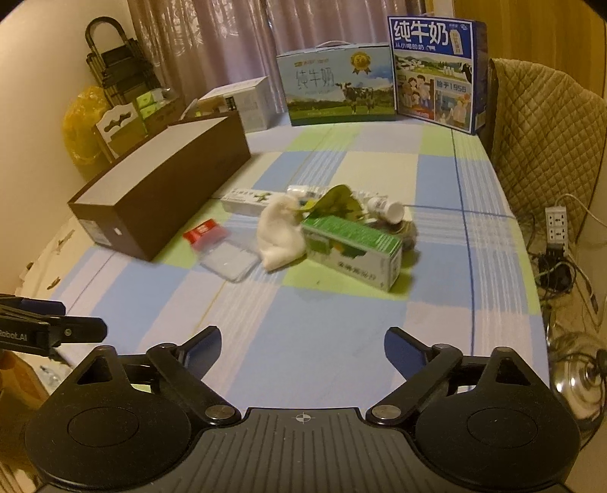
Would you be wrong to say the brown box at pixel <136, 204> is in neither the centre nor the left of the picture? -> yes
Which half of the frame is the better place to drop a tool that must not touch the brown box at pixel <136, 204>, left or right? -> right
